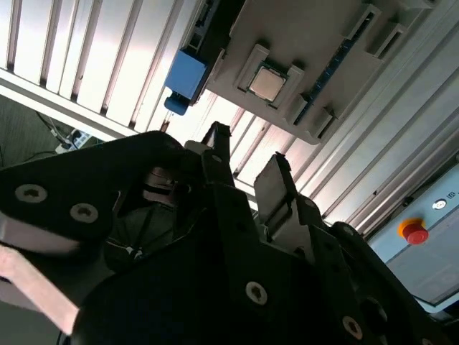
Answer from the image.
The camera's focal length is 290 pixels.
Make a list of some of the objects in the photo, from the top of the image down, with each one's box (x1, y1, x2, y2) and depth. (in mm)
1. blue plastic block: [165, 51, 207, 99], 191 mm
2. blue plastic block: [164, 97, 188, 116], 198 mm
3. white power strip: [55, 129, 91, 154], 1317 mm
4. red emergency stop button: [398, 218, 429, 245], 385 mm

